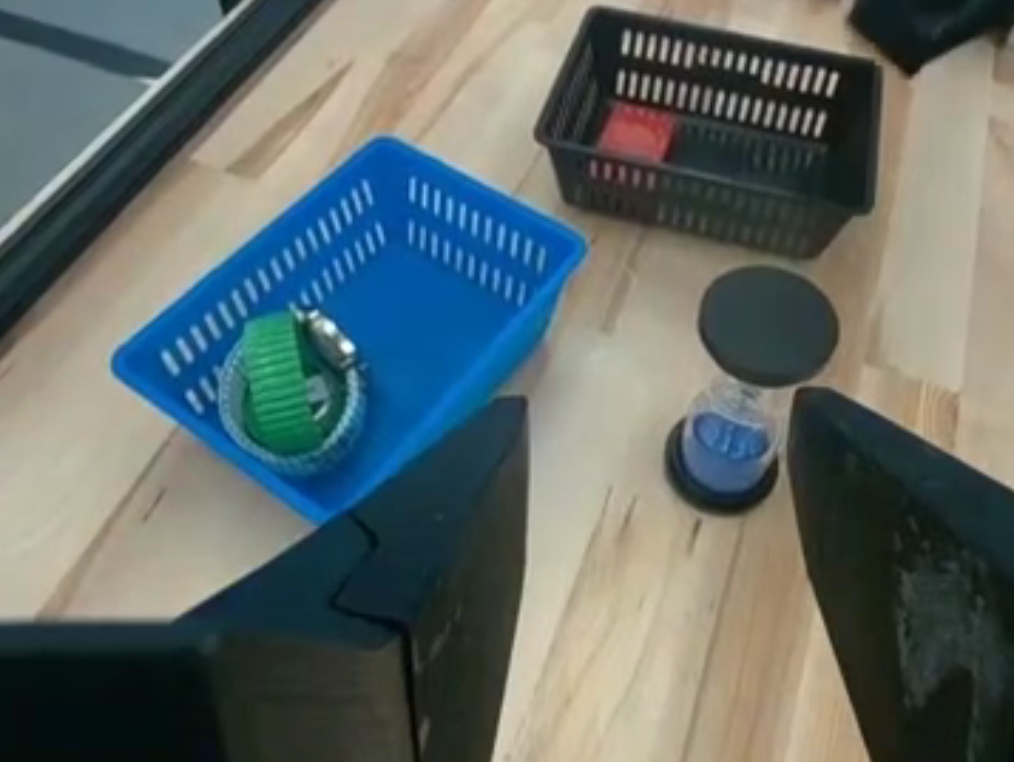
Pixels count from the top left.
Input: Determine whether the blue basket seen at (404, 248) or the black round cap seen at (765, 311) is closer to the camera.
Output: the black round cap
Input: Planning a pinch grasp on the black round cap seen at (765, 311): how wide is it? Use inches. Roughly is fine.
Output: around 2 in
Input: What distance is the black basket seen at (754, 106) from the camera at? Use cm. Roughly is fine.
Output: around 50 cm
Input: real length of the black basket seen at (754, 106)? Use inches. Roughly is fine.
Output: around 6 in
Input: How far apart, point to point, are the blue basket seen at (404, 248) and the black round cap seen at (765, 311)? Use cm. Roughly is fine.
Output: around 20 cm
